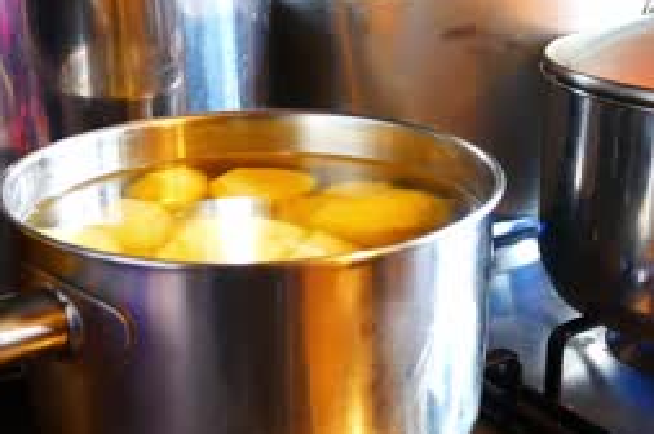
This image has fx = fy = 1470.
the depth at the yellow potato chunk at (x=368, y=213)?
Estimated at 26.8 inches.

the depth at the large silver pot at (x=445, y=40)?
Estimated at 33.8 inches.

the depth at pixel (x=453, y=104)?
Estimated at 34.7 inches.

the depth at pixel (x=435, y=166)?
Estimated at 27.6 inches.

